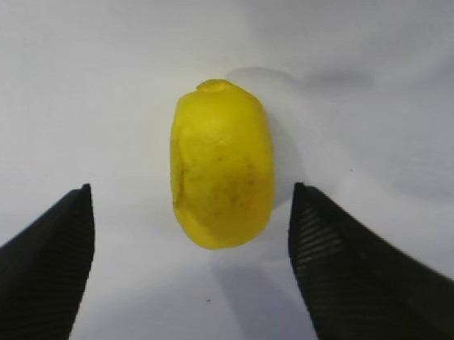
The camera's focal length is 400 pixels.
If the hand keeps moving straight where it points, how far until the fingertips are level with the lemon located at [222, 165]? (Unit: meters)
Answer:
0.024 m along the approach axis.
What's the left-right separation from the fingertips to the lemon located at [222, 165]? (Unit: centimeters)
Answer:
Around 1.2 cm to the right.
